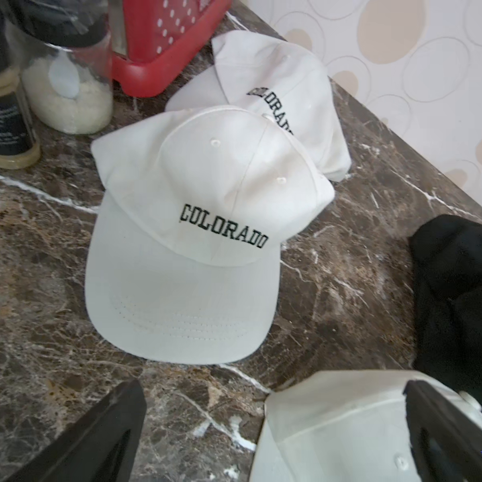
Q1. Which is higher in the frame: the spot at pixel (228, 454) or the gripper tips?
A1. The gripper tips

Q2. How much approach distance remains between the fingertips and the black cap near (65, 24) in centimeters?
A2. 14.4cm

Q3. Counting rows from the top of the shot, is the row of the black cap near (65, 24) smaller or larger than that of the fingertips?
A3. Smaller

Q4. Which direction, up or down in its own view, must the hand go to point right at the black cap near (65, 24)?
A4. Up

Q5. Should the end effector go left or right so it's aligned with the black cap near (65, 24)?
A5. Left

